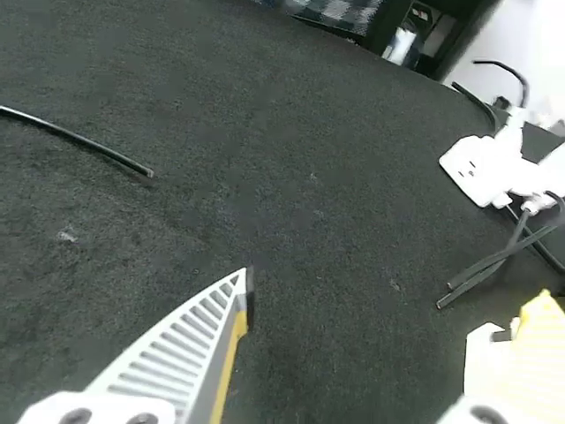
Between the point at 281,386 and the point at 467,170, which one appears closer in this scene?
the point at 281,386

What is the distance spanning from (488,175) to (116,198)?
25.7 cm

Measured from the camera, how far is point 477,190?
0.989 feet

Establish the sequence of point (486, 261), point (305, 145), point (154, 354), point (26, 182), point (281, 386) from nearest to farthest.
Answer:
point (154, 354)
point (281, 386)
point (26, 182)
point (486, 261)
point (305, 145)

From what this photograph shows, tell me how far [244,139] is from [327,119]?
77mm

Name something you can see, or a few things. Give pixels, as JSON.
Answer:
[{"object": "loose black cable", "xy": [82, 141]}]

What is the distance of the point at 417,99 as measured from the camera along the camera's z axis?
0.367 m

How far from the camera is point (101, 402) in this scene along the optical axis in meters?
0.075

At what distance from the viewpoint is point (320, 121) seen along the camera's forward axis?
1.017 feet

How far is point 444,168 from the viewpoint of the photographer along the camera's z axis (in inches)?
12.49

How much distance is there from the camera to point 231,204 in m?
0.239

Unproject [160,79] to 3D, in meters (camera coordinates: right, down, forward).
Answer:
(-0.081, -0.092, 0.289)

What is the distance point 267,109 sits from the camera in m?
0.301

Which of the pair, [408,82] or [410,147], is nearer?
[410,147]

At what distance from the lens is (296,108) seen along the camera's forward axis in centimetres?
31.1

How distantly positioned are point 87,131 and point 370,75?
9.81 inches

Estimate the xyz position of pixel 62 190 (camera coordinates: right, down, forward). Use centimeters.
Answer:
(-11.2, -0.9, 21.3)

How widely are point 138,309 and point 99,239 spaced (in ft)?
0.140
